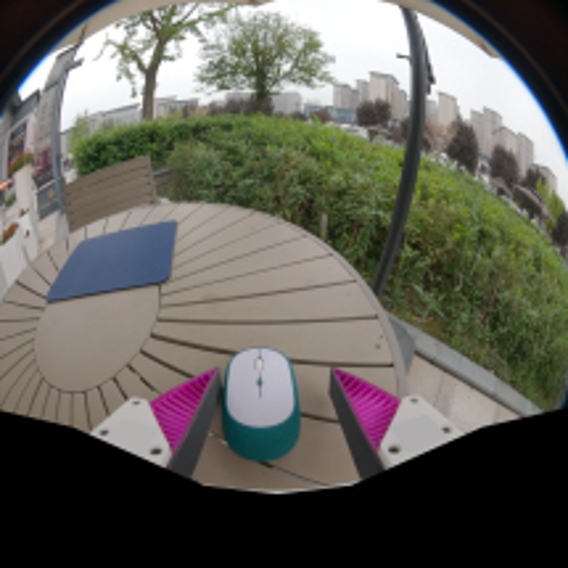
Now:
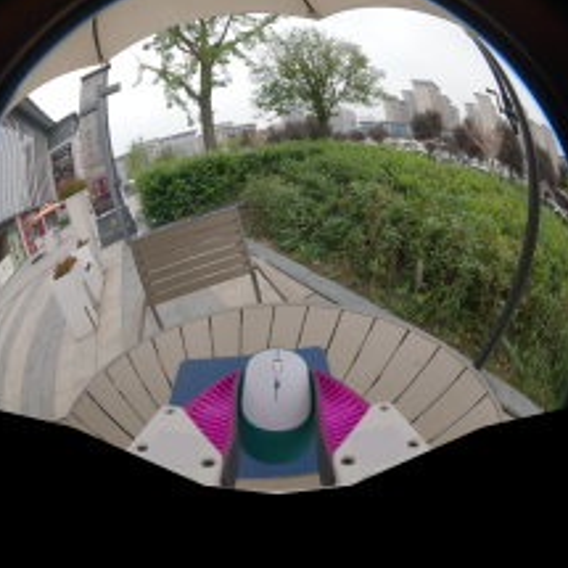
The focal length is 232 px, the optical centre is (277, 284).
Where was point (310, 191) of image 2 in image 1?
[230, 157]
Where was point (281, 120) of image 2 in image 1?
[223, 96]
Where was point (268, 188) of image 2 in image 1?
[191, 154]
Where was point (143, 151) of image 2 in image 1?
[86, 125]
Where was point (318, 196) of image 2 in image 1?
[237, 162]
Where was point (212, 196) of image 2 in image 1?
hidden
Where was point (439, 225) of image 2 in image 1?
[346, 184]
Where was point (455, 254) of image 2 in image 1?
[358, 206]
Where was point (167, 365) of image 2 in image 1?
[70, 248]
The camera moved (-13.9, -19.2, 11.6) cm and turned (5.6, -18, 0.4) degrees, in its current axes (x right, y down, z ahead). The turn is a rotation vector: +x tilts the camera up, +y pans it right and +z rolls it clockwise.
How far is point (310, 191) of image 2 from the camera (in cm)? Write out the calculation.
Same point in image 1: (230, 157)
Lens distortion: too large to triangulate
Estimated depth ≈ 226.4 cm
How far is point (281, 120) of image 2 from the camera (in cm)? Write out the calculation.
Same point in image 1: (223, 96)
Lens distortion: too large to triangulate
Estimated depth ≈ 449.0 cm
